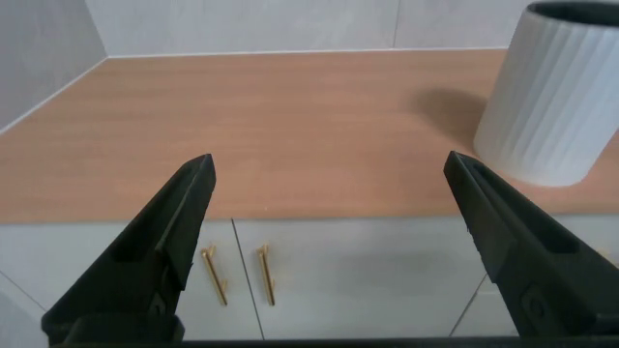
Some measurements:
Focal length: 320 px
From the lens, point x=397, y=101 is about 25 inches away.
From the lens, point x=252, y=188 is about 17 inches away.
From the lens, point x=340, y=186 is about 17 inches away.
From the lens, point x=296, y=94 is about 26 inches away.
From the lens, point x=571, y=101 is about 14 inches away.
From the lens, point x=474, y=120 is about 22 inches away.
